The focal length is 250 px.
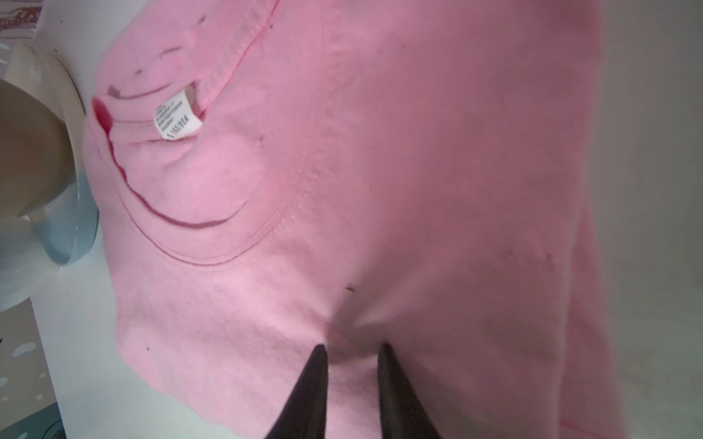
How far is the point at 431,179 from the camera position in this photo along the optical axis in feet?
0.254

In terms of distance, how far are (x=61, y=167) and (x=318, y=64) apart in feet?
0.852

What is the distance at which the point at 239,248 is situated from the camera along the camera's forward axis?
0.371 feet

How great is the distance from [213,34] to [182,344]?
15.7 centimetres

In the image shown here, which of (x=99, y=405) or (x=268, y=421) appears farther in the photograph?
(x=99, y=405)

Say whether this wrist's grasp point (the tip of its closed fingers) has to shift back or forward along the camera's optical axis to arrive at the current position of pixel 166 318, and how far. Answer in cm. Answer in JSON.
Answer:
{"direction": "forward", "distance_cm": 6.1}

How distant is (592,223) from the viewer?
6.3 centimetres

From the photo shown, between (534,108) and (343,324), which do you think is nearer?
(534,108)

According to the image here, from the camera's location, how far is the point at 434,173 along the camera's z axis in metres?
0.077

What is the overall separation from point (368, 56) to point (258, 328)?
11.6cm

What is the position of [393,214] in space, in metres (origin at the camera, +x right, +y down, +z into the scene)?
(0.015, -0.001, 0.084)

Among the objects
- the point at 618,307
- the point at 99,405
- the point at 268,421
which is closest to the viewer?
the point at 618,307

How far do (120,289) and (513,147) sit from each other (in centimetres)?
27.0

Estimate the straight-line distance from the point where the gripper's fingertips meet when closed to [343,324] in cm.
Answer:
1.2

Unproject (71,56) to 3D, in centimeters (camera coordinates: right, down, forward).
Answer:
(-21.8, -11.7, 19.2)

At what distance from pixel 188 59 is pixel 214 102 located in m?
0.028

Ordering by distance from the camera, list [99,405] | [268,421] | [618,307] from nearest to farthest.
[618,307] < [268,421] < [99,405]

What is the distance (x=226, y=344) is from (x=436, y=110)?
5.52 inches

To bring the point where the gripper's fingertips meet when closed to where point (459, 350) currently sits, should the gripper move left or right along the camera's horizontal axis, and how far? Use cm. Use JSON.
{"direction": "right", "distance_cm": 3.4}

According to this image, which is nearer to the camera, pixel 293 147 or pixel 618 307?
pixel 618 307

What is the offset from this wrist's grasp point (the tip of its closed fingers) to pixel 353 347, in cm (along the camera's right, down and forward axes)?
(0.0, -0.3, 0.1)

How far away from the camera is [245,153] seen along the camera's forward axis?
0.105m

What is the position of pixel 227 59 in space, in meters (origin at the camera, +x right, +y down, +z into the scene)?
(-0.052, -0.062, 0.103)

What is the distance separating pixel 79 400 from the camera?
32.4cm

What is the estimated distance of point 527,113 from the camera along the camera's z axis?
0.066m

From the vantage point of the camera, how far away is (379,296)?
0.292ft

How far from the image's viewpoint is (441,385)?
8.3 centimetres
